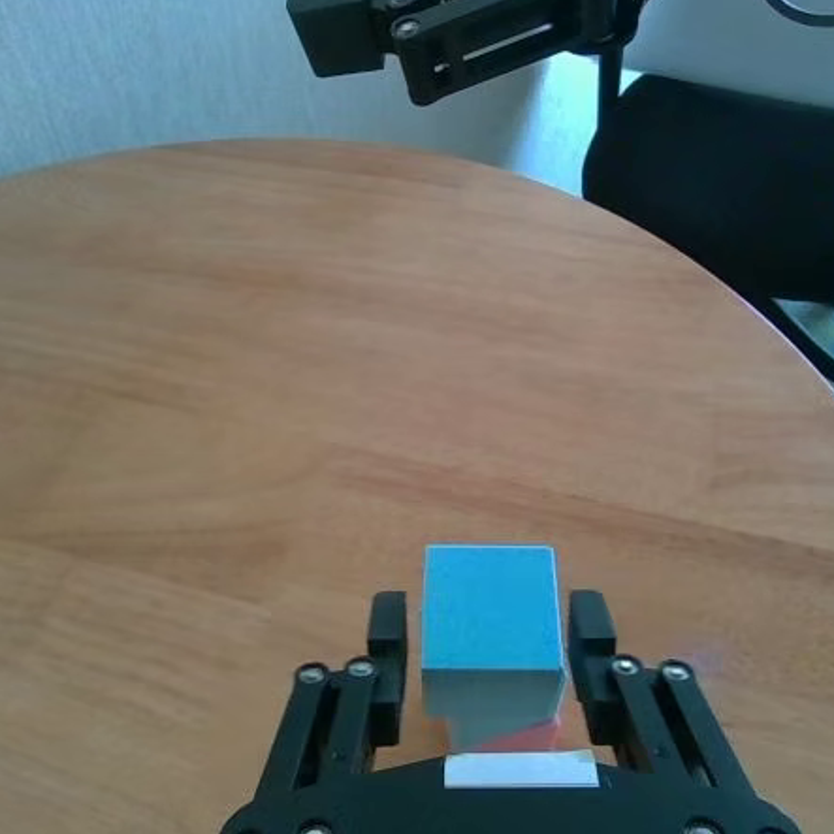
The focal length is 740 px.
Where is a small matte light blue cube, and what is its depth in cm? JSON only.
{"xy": [492, 610], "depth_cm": 16.2}
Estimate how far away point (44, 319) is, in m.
0.361
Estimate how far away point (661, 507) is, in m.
0.286
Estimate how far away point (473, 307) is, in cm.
36.2
